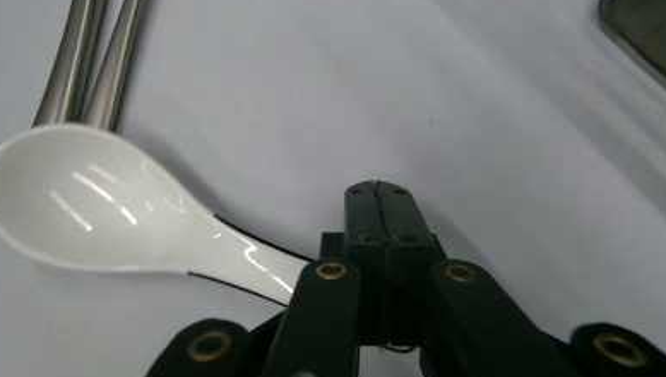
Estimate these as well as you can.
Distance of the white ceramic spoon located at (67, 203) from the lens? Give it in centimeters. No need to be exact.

Depth: 10cm.

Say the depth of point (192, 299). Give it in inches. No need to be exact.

Roughly 5in.

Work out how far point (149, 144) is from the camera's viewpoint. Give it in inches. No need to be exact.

I'd estimate 5in.

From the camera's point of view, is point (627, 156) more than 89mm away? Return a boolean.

true

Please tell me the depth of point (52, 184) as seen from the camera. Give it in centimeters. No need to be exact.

Point (52, 184) sits about 10cm away.

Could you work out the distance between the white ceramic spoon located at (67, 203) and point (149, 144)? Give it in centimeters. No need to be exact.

About 4cm apart.

